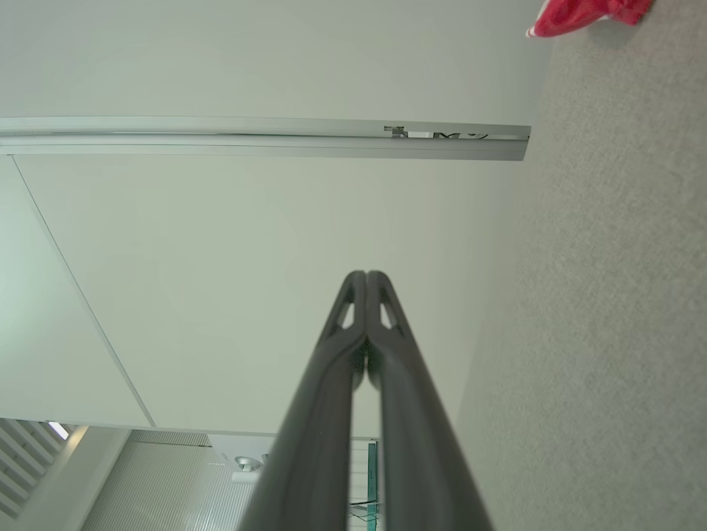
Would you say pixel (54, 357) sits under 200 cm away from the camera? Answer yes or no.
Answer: yes
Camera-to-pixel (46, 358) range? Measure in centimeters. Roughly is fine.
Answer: 112 cm
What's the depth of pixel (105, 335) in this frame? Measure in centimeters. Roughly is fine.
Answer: 103 cm
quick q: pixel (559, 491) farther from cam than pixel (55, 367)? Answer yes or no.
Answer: no
